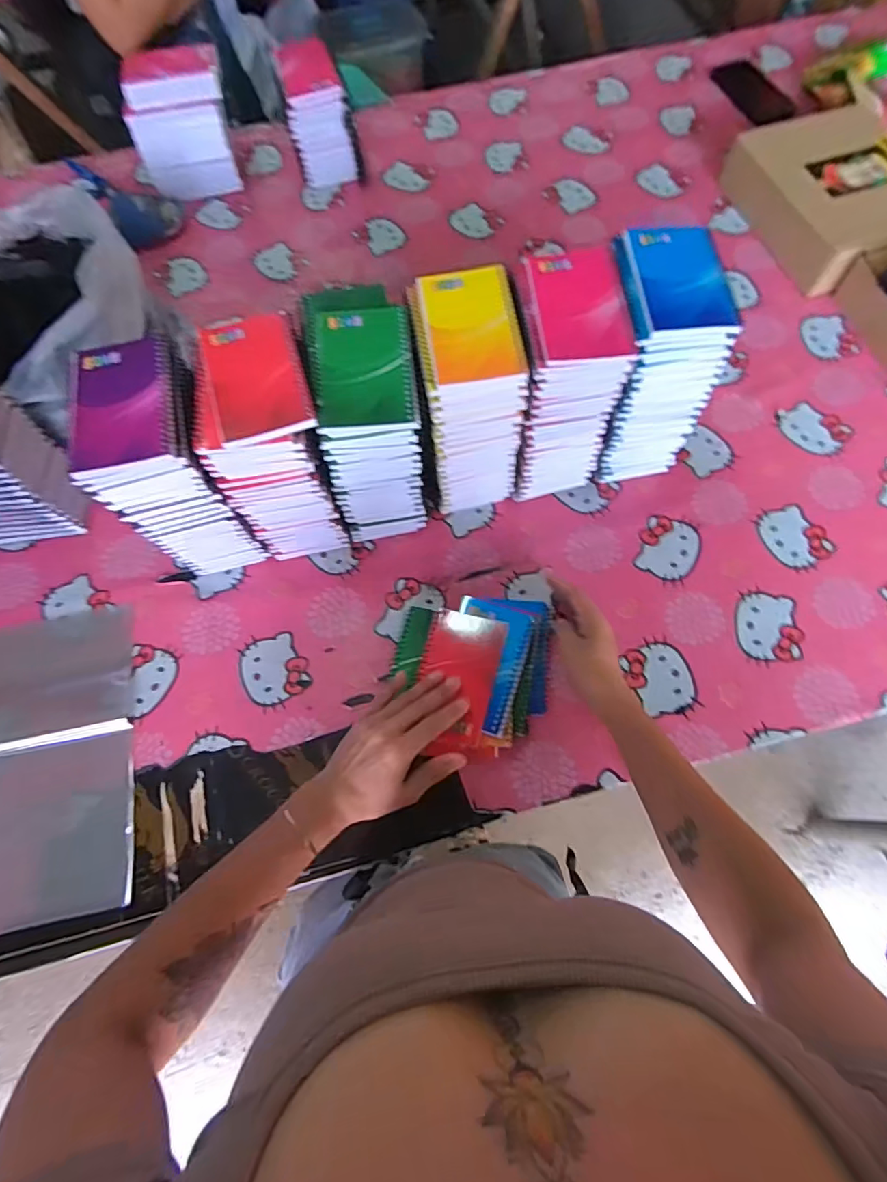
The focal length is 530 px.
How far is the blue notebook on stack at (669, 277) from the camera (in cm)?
49.2
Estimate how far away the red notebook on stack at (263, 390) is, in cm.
46.9
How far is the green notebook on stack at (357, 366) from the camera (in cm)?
47.5
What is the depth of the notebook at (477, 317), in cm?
48.4
